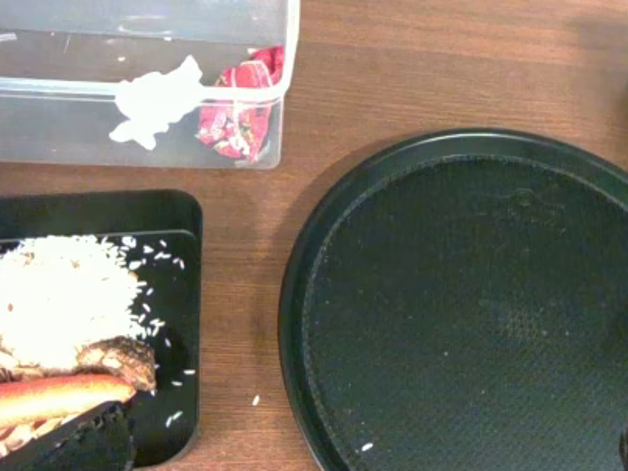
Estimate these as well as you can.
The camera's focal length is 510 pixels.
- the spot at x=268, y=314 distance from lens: 37 cm
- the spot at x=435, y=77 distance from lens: 51 cm
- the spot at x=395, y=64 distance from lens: 52 cm
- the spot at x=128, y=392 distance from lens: 32 cm
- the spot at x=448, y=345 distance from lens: 36 cm
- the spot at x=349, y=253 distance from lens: 40 cm
